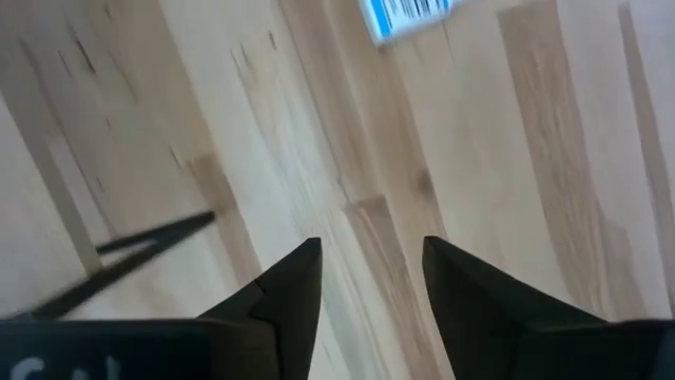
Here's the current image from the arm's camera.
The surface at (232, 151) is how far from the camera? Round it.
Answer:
12 inches
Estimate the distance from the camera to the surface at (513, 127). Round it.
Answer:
12 inches
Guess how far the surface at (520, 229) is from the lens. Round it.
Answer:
12 inches
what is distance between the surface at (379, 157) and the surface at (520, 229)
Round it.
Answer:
6 inches
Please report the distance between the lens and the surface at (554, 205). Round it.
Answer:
12 inches
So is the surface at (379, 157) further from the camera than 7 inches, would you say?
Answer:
yes
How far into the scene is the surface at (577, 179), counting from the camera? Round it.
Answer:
12 inches
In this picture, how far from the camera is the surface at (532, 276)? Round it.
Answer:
12 inches
